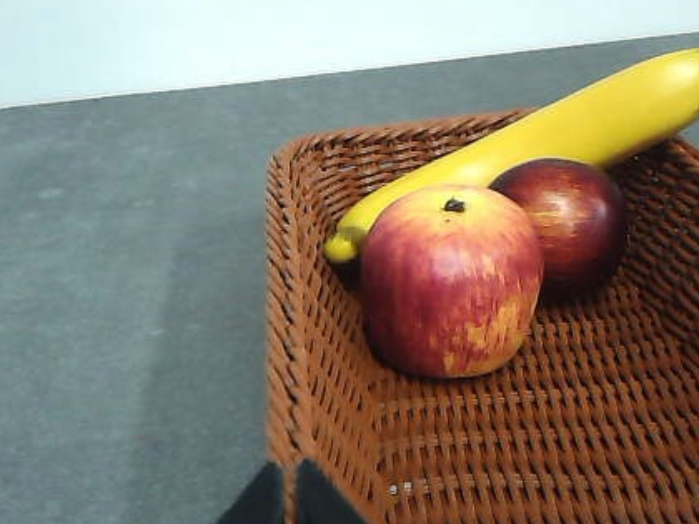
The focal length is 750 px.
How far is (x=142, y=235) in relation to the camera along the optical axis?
0.45m

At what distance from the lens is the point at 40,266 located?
42.6 cm

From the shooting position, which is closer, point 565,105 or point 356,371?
point 356,371

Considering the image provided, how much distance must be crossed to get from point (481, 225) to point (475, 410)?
71 mm

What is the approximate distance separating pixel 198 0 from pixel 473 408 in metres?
0.51

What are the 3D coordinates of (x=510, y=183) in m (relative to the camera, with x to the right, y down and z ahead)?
(0.068, -0.033, 0.329)

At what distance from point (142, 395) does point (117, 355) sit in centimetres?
3.6

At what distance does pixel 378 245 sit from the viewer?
287mm

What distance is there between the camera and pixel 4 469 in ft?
0.94

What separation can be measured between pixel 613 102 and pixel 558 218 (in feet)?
0.24

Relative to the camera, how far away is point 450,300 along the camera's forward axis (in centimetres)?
27.2

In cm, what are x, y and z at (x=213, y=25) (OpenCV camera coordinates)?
(-12.1, -21.1, 68.1)

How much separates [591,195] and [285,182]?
0.13 meters

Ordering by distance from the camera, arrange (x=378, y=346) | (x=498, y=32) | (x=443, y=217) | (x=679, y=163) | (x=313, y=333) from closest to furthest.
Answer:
(x=313, y=333) → (x=443, y=217) → (x=378, y=346) → (x=679, y=163) → (x=498, y=32)

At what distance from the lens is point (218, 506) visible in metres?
0.27

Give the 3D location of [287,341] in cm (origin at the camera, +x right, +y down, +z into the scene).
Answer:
(-2.0, 2.6, 24.6)

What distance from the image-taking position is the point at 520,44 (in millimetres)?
729

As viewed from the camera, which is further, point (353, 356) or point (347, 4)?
point (347, 4)

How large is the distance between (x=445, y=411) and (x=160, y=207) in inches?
10.61

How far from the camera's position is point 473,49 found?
28.52 inches

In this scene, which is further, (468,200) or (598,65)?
(598,65)

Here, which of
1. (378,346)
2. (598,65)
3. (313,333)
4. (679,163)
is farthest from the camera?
(598,65)

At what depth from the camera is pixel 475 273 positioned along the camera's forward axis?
0.885 ft
